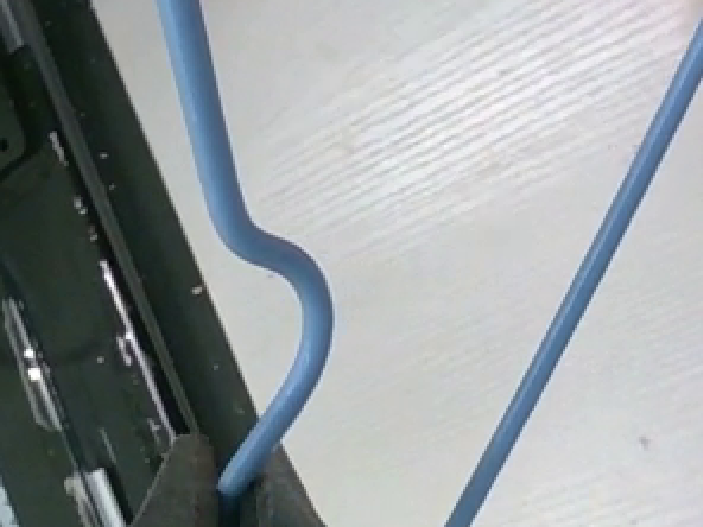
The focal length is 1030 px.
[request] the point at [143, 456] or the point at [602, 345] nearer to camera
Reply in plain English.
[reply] The point at [602, 345] is the nearer one.
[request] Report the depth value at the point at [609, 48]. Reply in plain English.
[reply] 38.6 cm or so.
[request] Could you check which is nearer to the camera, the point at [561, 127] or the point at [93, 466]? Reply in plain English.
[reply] That's the point at [561, 127].
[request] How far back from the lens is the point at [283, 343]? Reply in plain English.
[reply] 44.9 cm.
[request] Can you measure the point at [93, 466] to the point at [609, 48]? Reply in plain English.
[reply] I'd say 30.1 cm.
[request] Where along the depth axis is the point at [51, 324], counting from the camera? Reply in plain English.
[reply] That's 50.1 cm.
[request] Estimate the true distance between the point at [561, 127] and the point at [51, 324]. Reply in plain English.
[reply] That's roughly 26.3 cm.
